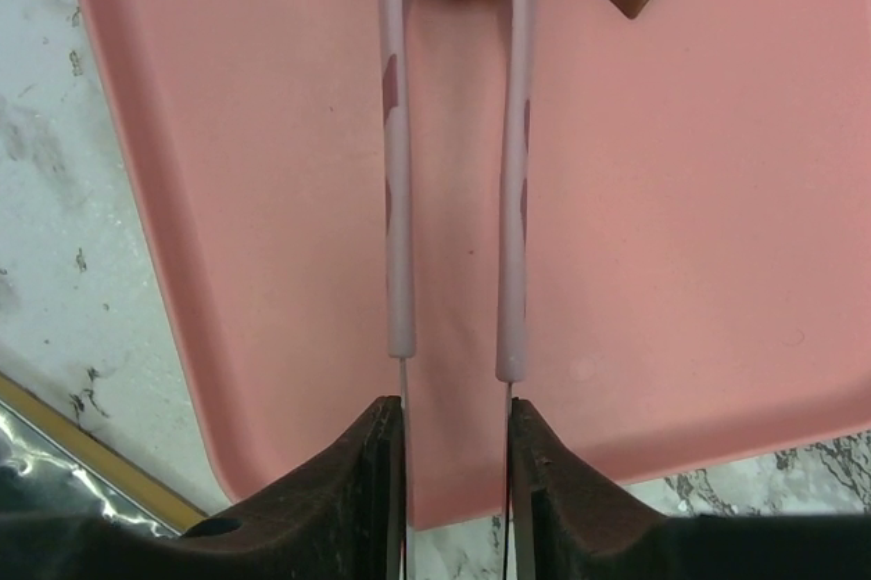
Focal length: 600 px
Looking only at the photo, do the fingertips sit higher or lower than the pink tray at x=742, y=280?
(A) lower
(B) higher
A
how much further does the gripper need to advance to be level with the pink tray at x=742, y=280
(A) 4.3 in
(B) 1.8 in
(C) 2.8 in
B
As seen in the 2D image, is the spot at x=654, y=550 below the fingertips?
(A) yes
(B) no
A
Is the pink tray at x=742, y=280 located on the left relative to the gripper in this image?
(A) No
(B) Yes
A
